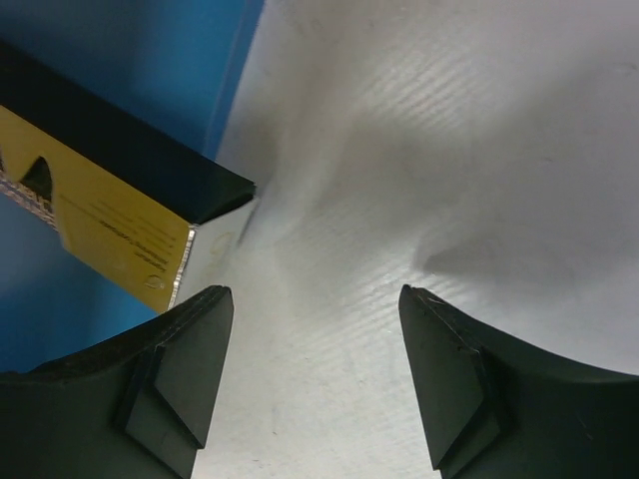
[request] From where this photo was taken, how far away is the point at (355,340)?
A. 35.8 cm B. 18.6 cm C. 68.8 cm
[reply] B.
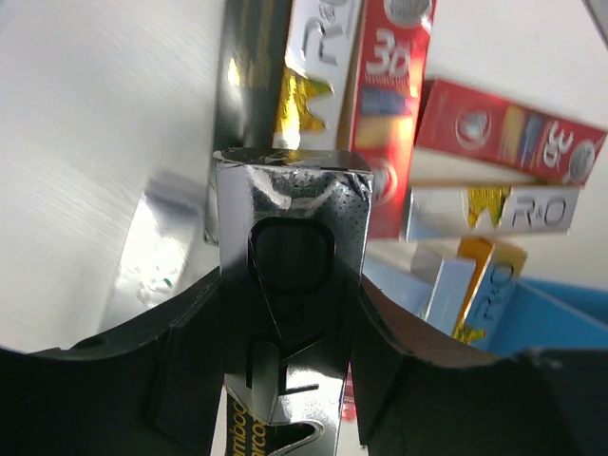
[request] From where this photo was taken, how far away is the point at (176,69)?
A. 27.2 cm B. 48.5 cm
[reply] A.
